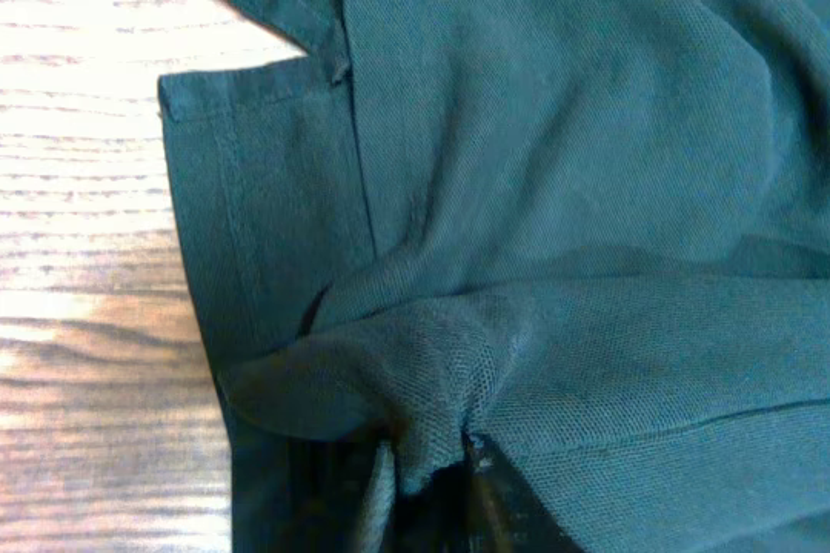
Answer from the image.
**Question:** Determine the left-right offset of the fabric located at (551, 212) from the fingertips.
**Answer:** Right by 3.4 centimeters.

**Question:** What forward advance puts the fingertips level with the fabric located at (551, 212)?
**Answer:** About 6.5 centimeters.

**Question:** What vertical offset, in the gripper frame, lies between the fabric located at (551, 212) and the gripper's approach axis?
**Answer:** Up by 2.6 centimeters.

